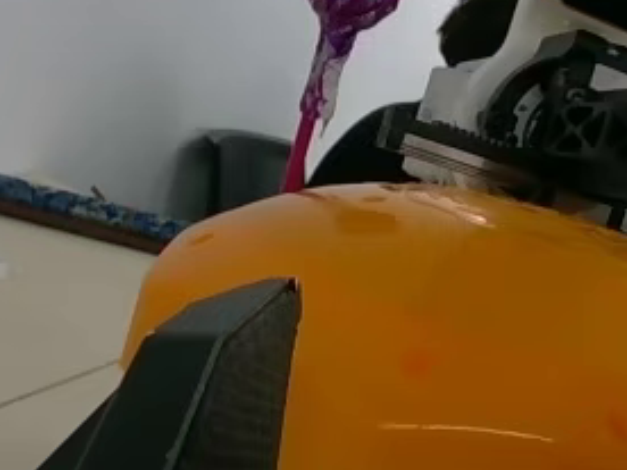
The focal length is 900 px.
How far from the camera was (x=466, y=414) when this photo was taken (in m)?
0.120

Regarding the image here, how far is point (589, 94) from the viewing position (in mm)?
223

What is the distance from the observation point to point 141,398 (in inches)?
2.87

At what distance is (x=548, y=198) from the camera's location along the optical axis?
0.219m

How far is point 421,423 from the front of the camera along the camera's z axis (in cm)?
12.0

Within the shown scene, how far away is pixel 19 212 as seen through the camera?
38.66 inches

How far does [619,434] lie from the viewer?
0.384 feet

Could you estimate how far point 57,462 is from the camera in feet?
0.228

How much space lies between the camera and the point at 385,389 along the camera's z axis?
0.125 m
